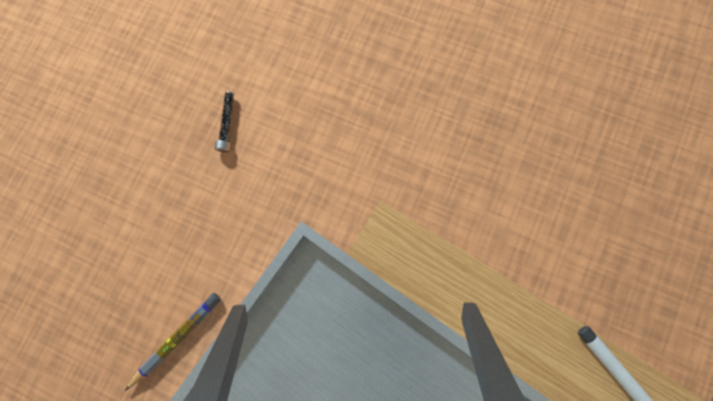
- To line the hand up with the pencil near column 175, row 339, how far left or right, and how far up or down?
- left: 13.2 centimeters, then down: 16.7 centimeters
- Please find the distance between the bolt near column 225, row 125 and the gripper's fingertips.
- ~27.6 centimeters
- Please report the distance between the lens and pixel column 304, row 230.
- ~34.2 centimeters
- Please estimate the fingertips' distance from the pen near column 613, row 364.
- ~26.7 centimeters
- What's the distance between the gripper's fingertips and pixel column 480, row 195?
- ~24.5 centimeters
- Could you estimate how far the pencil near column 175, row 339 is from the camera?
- ~34.3 centimeters
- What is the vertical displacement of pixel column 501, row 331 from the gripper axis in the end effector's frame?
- down: 15.6 centimeters
